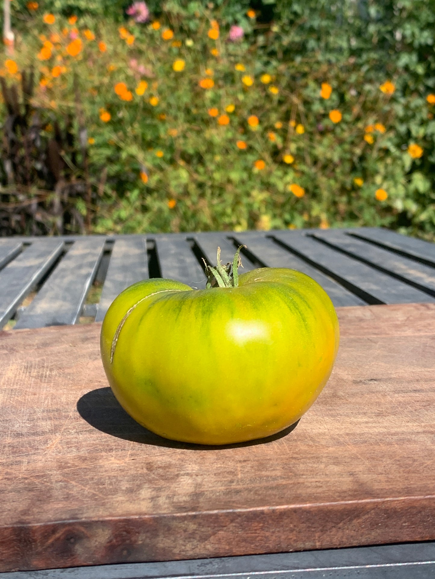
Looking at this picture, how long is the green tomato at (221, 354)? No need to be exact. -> 97 mm
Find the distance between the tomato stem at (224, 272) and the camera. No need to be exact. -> 397 mm
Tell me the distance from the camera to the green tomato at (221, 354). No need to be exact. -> 365 mm
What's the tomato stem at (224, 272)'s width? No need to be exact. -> 18 mm
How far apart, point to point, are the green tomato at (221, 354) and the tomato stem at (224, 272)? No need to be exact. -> 46 mm
